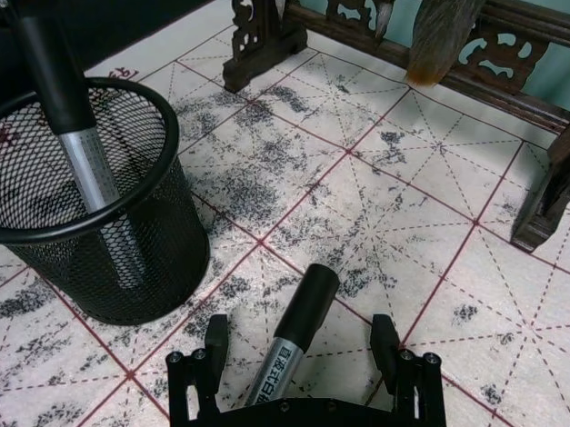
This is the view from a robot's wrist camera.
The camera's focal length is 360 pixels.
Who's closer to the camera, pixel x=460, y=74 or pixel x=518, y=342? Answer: It's pixel x=518, y=342.
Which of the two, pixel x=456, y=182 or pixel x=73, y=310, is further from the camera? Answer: Pixel x=456, y=182 is the more distant one.
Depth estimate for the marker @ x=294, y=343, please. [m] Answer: Its depth is about 0.174m.
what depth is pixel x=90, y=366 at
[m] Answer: 0.182m or so.
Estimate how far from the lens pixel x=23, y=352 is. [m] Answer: About 0.185m.
